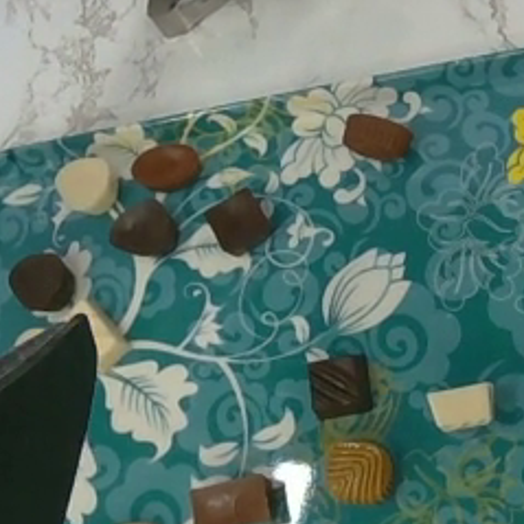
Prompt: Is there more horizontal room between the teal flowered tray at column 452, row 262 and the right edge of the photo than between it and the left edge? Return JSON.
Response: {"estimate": "no"}

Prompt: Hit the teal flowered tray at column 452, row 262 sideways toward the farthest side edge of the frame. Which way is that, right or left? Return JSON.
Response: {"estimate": "left"}

